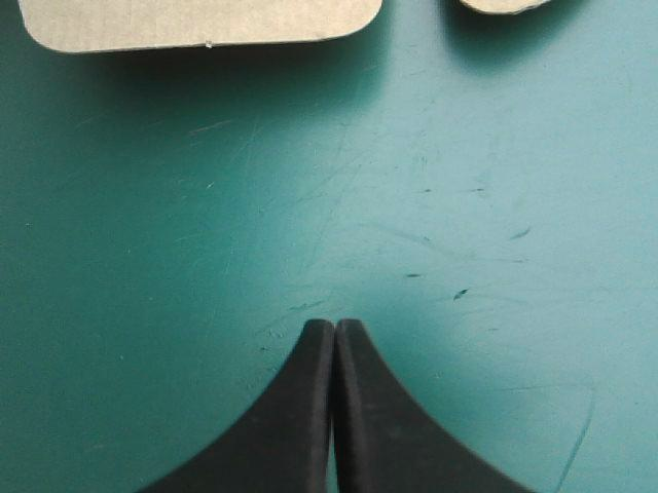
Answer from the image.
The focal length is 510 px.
### What's the depth to the point at (399, 264) in cm? Answer in JSON.
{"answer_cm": 19.7}

### Quick one: the point at (628, 423) or the point at (288, 110), which is farther out from the camera? Answer in JSON.
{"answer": "point at (288, 110)"}

### Which has the larger distance to the camera, the point at (374, 362) or the point at (142, 297)? Answer in JSON.
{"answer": "point at (142, 297)"}

### What's the depth of the point at (526, 179) in this frame in cm? Answer in JSON.
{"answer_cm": 19.6}

### What's the depth of the point at (100, 359) in this frame in cm? Answer in JSON.
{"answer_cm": 20.6}

